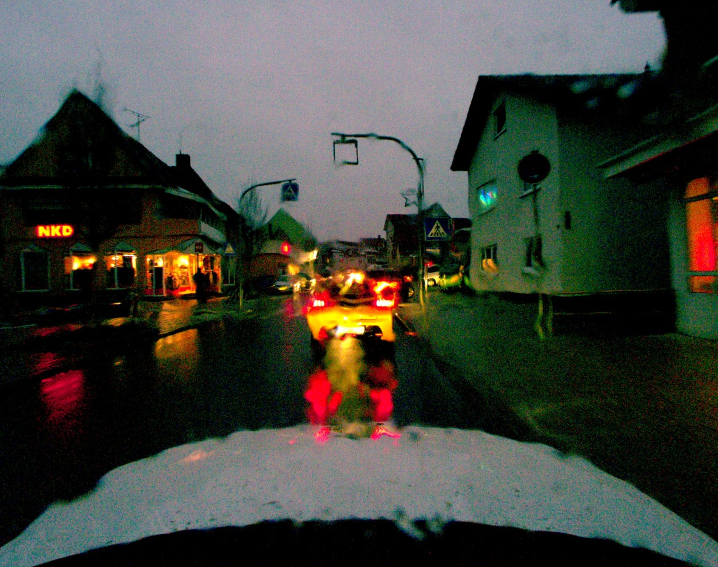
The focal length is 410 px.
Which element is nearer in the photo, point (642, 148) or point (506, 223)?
point (642, 148)

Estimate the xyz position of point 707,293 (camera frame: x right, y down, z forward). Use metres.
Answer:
(6.13, 0.16, 7.46)

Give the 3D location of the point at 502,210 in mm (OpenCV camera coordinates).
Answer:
(5722, -2884, 16502)

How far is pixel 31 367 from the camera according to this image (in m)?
7.27

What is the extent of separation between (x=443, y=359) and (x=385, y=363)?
3.66 feet

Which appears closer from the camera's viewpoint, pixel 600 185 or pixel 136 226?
pixel 600 185

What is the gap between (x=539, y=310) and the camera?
41.9 ft

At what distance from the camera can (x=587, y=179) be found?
12381 millimetres

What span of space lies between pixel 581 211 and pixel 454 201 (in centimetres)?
366

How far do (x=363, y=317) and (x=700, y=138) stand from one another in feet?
19.7

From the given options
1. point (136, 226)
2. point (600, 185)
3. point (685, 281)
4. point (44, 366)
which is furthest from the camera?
point (136, 226)

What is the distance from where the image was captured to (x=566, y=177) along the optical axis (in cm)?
1238

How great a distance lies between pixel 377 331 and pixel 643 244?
9.63m

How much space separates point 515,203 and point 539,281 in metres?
3.20

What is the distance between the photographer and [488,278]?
18.5 m

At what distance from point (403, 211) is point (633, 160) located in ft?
22.7

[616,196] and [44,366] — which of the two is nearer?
[44,366]

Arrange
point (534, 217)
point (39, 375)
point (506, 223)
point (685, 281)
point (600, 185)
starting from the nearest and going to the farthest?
point (39, 375)
point (685, 281)
point (600, 185)
point (534, 217)
point (506, 223)

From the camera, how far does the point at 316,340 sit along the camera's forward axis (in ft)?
25.6

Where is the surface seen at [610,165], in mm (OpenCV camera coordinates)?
(4968, -2314, 8244)

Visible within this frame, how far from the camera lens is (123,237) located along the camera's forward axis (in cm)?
2497

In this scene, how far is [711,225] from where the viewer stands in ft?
23.8

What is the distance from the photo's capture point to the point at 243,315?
19862mm
